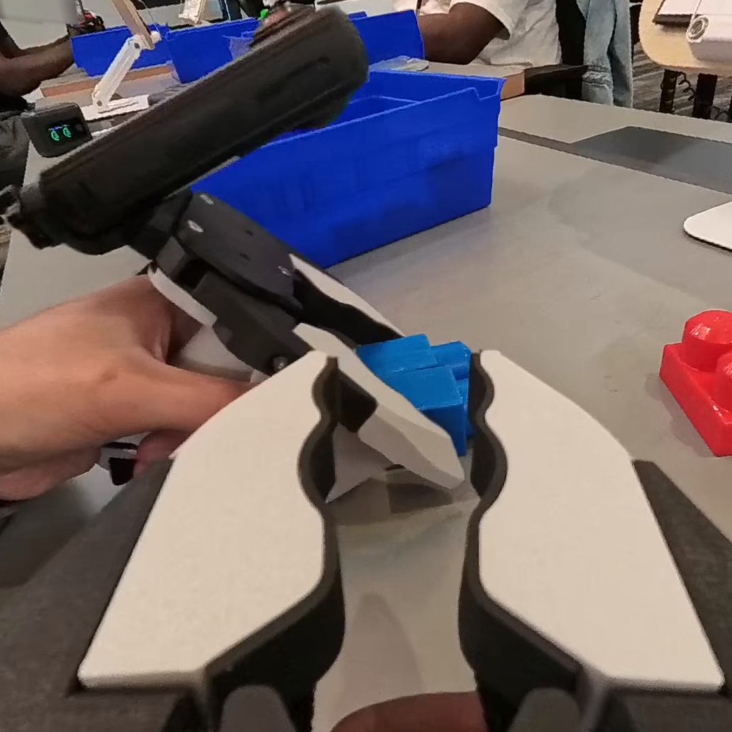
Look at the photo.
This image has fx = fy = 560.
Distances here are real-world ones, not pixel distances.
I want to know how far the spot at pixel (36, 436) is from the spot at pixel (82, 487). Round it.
4in

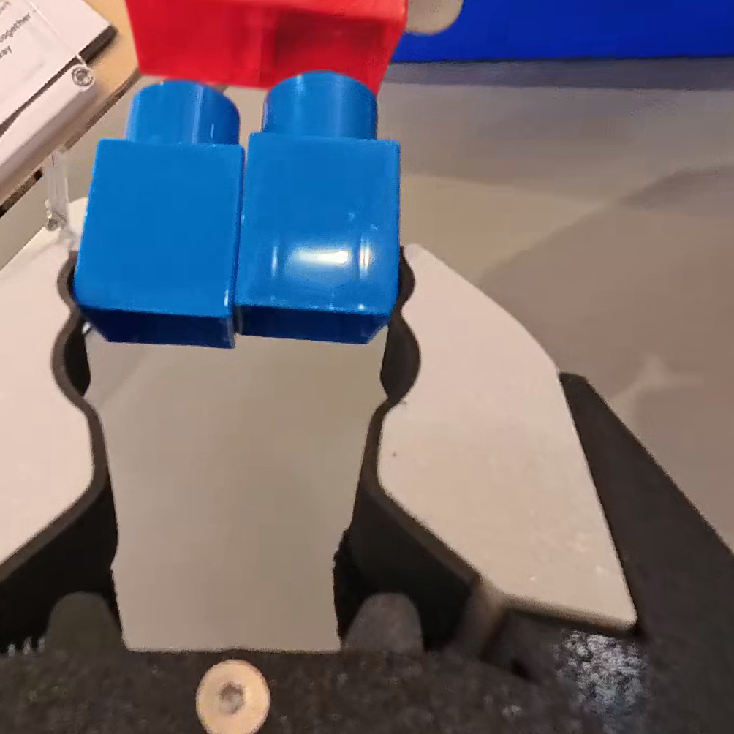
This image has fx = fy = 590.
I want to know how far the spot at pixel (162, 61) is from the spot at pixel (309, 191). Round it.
2in

